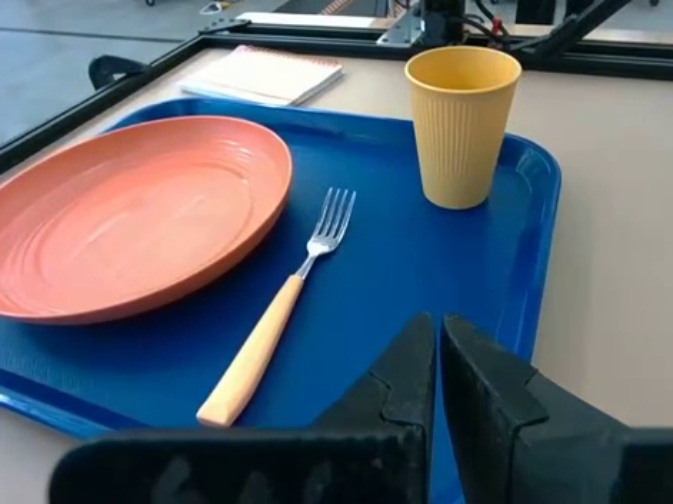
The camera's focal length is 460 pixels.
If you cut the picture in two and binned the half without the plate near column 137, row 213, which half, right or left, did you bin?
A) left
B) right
B

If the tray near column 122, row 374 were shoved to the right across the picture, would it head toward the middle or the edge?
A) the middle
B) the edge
A

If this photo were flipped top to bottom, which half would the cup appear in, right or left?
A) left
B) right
B

